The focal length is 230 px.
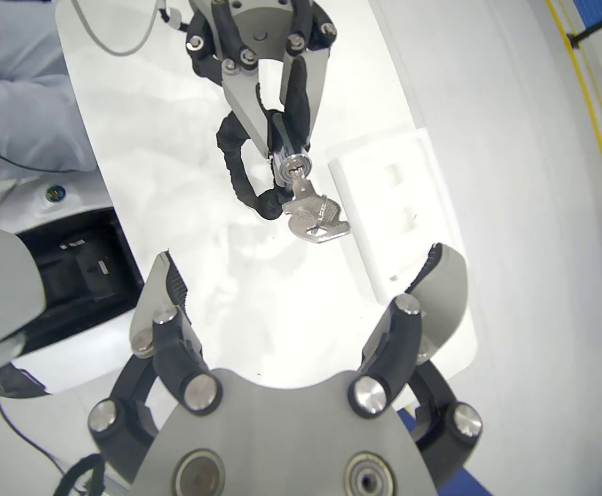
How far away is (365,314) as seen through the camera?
455 millimetres

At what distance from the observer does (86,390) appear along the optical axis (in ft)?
2.814

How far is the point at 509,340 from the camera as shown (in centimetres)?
127.7

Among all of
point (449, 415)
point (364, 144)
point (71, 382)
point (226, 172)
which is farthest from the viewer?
point (71, 382)

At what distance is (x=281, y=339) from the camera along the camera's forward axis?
1.379 feet

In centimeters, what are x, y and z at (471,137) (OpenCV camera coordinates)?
(102.1, -57.1, 122.6)

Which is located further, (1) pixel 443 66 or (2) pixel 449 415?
(1) pixel 443 66

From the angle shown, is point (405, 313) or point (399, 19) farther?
point (399, 19)

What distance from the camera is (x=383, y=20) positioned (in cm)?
112.2

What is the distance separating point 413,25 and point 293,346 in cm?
170.9

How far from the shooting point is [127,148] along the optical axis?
36.8 cm

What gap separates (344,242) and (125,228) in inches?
15.34

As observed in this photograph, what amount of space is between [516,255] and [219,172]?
1.762 metres

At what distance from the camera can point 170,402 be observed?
92.6cm

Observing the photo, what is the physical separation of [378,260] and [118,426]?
0.421 meters

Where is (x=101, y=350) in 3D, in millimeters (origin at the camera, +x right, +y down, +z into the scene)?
(-524, 309, 581)

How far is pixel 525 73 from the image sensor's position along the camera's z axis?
1329 millimetres

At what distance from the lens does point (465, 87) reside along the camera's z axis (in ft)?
4.010

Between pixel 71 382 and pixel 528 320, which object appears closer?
pixel 71 382

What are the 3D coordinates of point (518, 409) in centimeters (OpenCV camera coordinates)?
(150.2, 114.9, 130.1)

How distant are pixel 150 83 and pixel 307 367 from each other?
589 millimetres

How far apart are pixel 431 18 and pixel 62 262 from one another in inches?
81.24

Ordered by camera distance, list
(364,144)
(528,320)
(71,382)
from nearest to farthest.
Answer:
1. (364,144)
2. (71,382)
3. (528,320)
